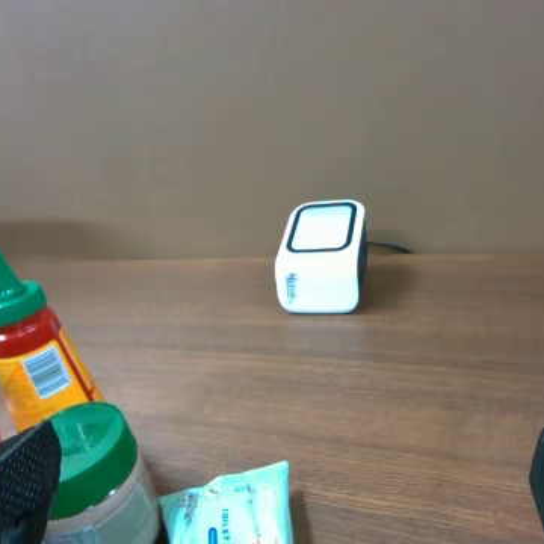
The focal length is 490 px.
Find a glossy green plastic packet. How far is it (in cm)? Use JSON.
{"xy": [234, 511], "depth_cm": 27.0}
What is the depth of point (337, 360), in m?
0.444
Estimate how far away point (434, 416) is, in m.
0.360
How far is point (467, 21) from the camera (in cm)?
49.8
